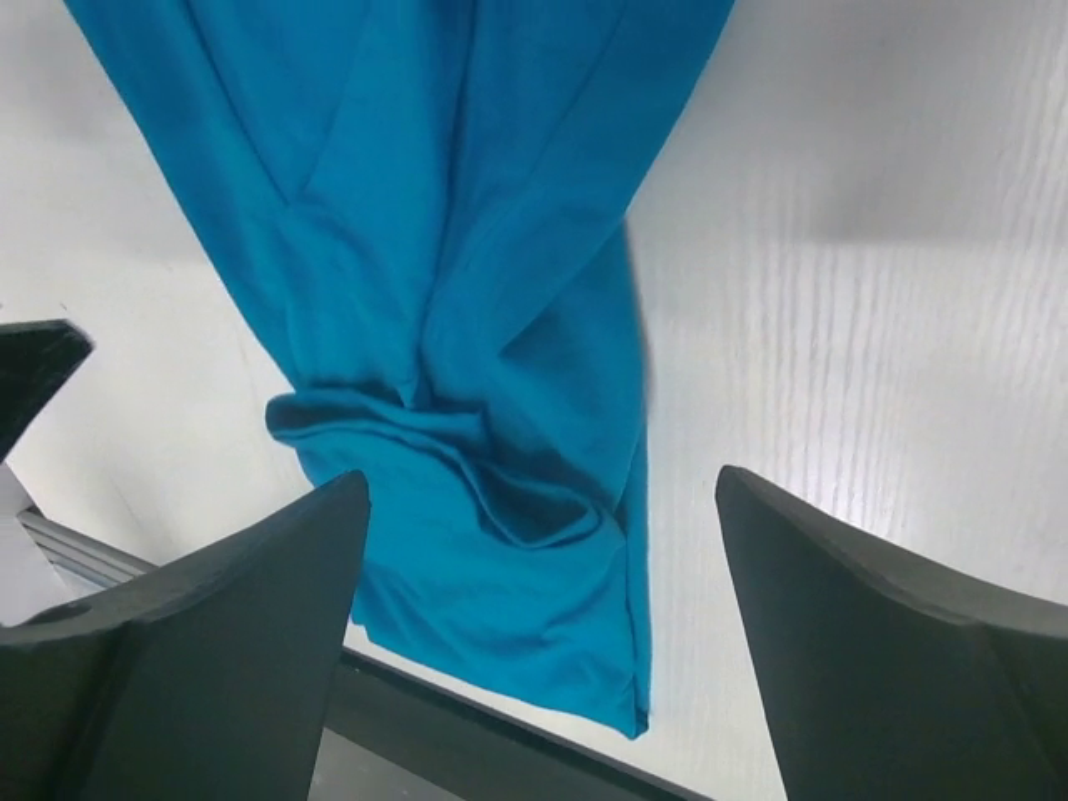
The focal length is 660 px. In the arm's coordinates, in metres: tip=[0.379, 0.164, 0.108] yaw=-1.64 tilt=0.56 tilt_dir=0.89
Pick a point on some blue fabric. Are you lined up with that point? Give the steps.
Blue fabric: at (406, 176)
Where the gripper would land: (667, 317)
Error right in the picture ≈ -0.084 m
Error up in the picture ≈ 0.043 m
Picture right, in the arm's axes = (cos(yaw), sin(yaw)) = (cos(-1.64), sin(-1.64)) = (-0.069, -0.998)
Picture up, in the arm's axes = (-sin(yaw), cos(yaw)) = (0.998, -0.069)
Move = error right × picture right + error up × picture up = -0.084 × (-0.069, -0.998) + 0.043 × (0.998, -0.069) = (0.049, 0.081) m
New position = tip + move = (0.379, 0.164) + (0.049, 0.081) = (0.428, 0.245) m
Distance to move = √(0.049² + 0.081²) = 0.095 m
Lined up (within 0.02 m)? 0.095 ≥ 0.02, so no
